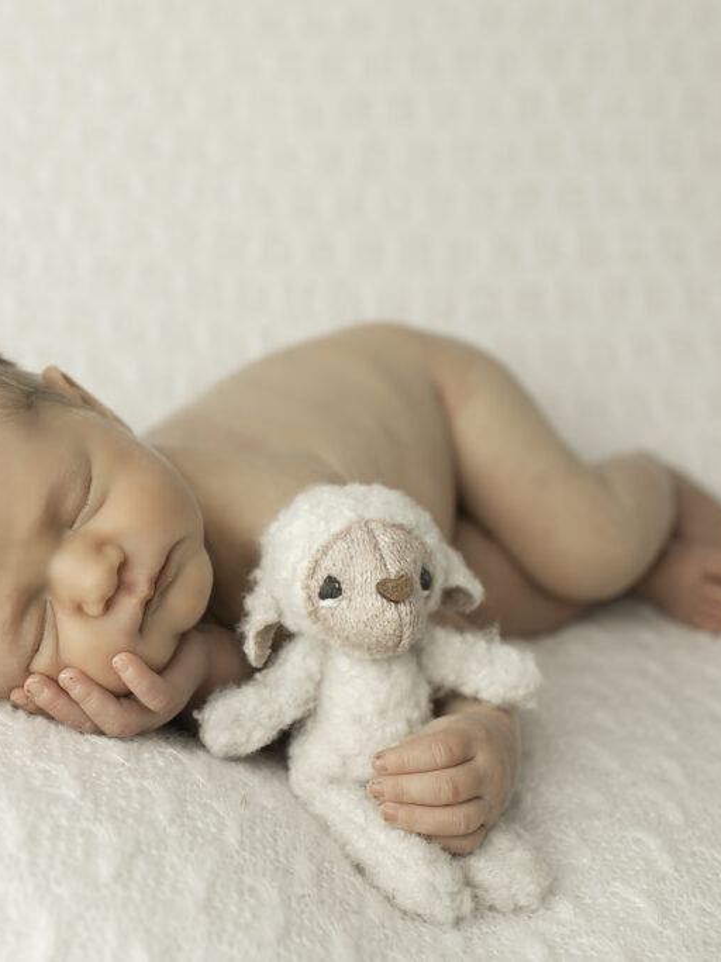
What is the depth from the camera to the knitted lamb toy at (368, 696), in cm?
48.1
